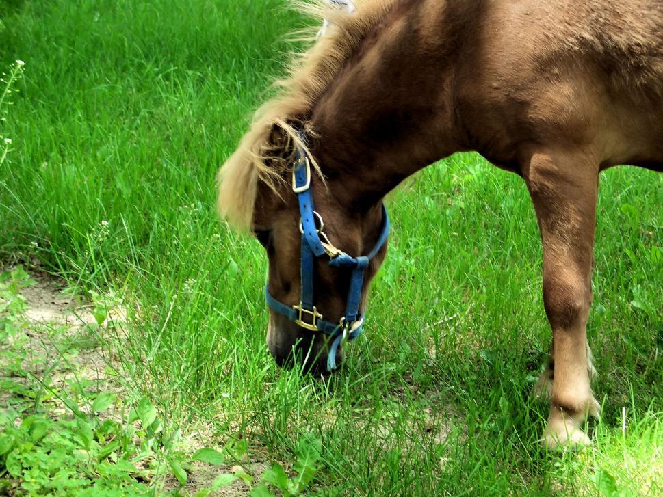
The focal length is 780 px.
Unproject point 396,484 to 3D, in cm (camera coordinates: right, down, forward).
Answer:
(21, 77, 252)

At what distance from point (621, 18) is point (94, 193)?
2.84 m

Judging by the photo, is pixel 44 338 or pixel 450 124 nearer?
pixel 450 124

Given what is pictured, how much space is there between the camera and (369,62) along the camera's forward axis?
117 inches

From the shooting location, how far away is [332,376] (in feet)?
10.7

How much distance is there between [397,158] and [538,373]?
1.16m

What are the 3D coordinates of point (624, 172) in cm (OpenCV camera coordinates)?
(183, -48, 487)

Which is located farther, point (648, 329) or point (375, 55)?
point (648, 329)

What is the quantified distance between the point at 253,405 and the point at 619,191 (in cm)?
279

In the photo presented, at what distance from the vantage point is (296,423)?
2.93m

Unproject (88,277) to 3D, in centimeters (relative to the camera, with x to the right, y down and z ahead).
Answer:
(-124, 15, 397)

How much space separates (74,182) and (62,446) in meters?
2.14

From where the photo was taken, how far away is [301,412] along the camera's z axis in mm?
2967

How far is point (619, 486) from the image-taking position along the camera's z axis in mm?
2479

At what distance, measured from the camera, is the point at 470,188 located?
4.75 metres

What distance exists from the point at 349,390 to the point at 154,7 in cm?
506

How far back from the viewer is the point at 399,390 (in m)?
3.40

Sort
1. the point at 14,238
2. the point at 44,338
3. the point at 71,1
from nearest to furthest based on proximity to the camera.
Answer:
the point at 44,338 < the point at 14,238 < the point at 71,1

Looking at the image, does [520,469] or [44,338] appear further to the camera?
[44,338]

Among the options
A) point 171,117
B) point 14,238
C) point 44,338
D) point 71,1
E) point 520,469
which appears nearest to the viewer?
point 520,469

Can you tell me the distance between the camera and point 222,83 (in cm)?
576

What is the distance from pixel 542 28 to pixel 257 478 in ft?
6.07

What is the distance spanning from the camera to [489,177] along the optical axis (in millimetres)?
4836
